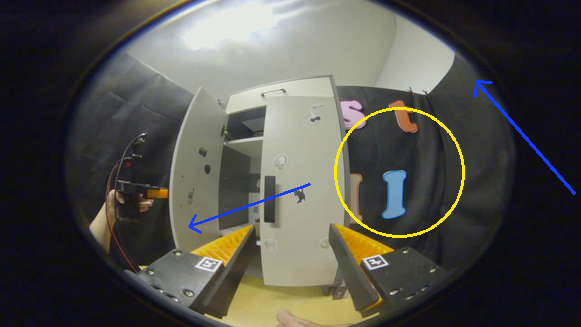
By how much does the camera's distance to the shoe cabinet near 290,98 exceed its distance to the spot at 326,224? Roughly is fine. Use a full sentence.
Relative to the camera, the shoe cabinet near 290,98 is deeper than the spot at 326,224 by 120 millimetres.
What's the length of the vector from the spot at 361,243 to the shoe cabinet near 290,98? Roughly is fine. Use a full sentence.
In the real scene, the spot at 361,243 and the shoe cabinet near 290,98 are separated by 575 millimetres, point to point.
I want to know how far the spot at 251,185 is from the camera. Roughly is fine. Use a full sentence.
The spot at 251,185 lies at roughly 813 millimetres from the camera.
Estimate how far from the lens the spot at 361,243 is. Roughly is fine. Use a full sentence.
The camera is separated from the spot at 361,243 by 96 millimetres.
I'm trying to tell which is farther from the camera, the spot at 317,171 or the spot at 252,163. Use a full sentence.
As for the spot at 317,171 and the spot at 252,163, the farther away is the spot at 252,163.
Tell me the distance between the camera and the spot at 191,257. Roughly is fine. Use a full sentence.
The spot at 191,257 sits 62 millimetres from the camera.
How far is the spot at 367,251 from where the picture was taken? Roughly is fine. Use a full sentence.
The spot at 367,251 appears at a camera distance of 82 millimetres.
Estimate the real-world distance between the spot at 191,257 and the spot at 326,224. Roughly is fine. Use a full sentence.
A straight line from the spot at 191,257 to the spot at 326,224 would be 402 millimetres long.
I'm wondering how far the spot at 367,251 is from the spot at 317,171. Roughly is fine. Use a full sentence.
The actual distance between the spot at 317,171 and the spot at 367,251 is close to 365 millimetres.
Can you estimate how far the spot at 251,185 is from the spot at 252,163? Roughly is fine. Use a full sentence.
The spot at 252,163 and the spot at 251,185 are 149 millimetres apart.
